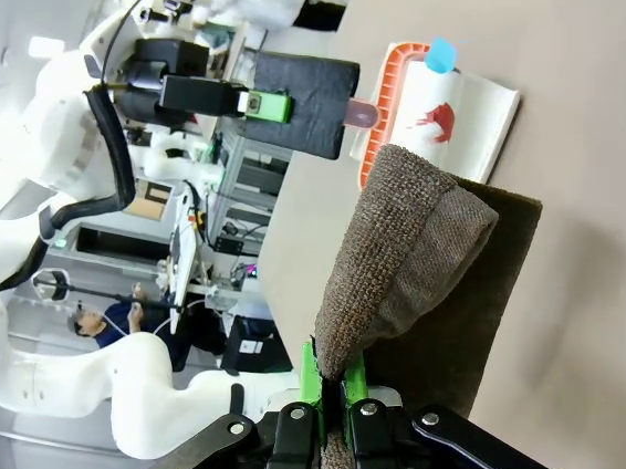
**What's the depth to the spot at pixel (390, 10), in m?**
about 0.508 metres

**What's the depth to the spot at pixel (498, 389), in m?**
about 0.261 metres

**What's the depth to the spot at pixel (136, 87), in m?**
about 0.357 metres

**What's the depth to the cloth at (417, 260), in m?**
about 0.122 metres

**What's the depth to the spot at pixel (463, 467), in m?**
about 0.079 metres

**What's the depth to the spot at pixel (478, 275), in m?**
about 0.155 metres

